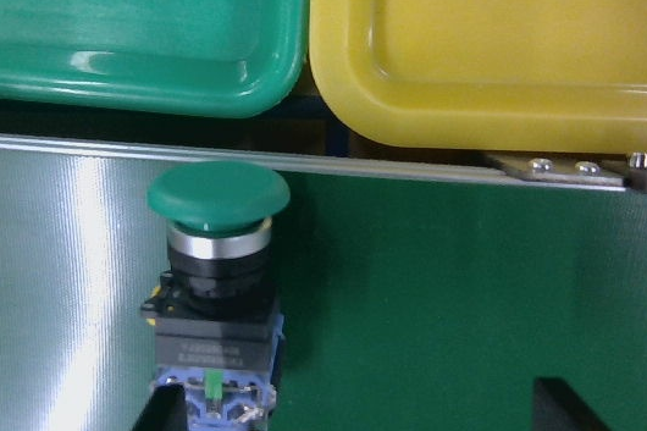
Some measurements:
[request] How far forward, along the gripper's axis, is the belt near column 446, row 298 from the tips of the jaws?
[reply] approx. 0.025 m
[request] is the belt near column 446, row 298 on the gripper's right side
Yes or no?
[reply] yes
